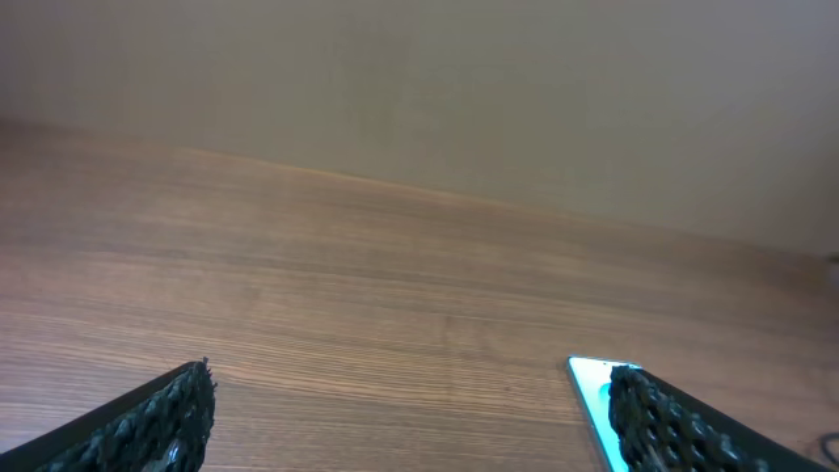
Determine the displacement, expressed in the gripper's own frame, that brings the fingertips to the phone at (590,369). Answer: Right: 14.5 cm; down: 18.7 cm; forward: 20.4 cm
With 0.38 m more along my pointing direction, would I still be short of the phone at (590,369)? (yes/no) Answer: No
